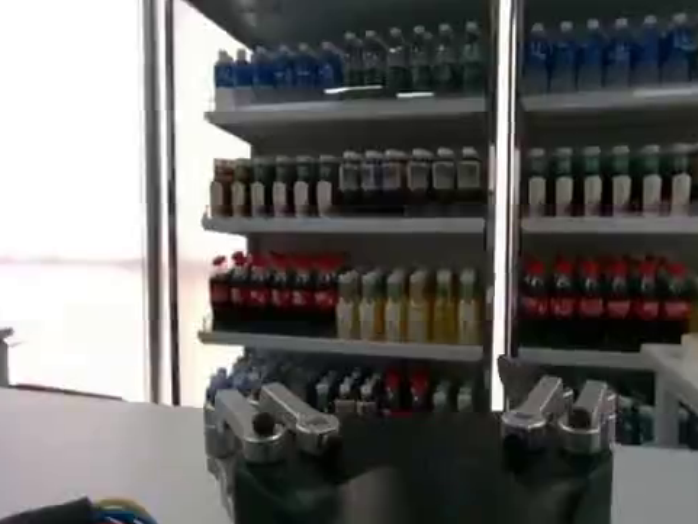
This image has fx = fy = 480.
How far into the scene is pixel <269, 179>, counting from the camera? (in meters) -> about 1.56 metres
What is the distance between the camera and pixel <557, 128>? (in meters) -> about 1.43 metres
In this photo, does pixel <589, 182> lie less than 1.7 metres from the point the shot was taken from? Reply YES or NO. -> YES
